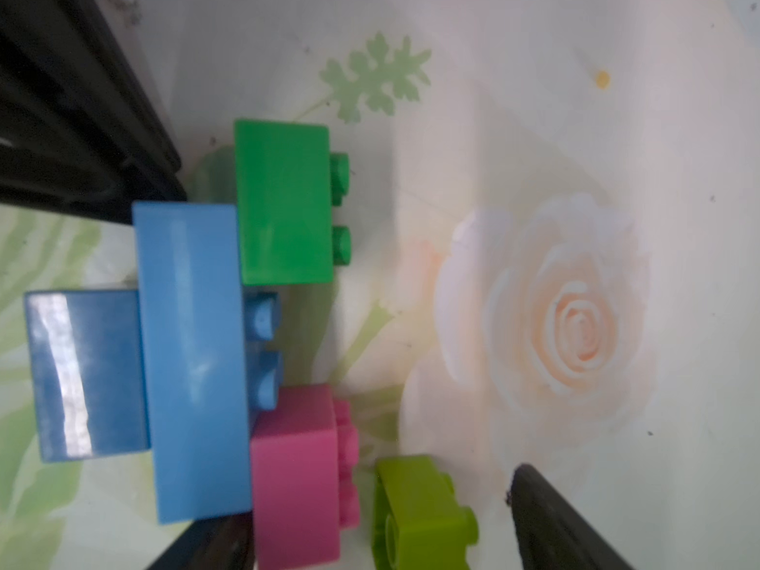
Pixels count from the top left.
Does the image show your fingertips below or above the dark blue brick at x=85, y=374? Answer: In the image, the fingertips are below the dark blue brick at x=85, y=374.
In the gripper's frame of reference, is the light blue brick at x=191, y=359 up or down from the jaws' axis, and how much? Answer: Offset is 4.4 cm up.
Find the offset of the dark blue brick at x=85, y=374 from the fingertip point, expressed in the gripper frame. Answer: Travel 6.5 cm left, 4.2 cm up and 0.8 cm back.
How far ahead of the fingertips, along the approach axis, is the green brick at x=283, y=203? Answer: Something like 1.0 cm.
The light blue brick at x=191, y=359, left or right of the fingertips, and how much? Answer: Roughly 4.3 cm left.
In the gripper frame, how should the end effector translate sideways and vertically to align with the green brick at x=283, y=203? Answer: The sideways and vertical offset from the gripper's axis to the green brick at x=283, y=203 is 2.4 cm left and 7.1 cm up.
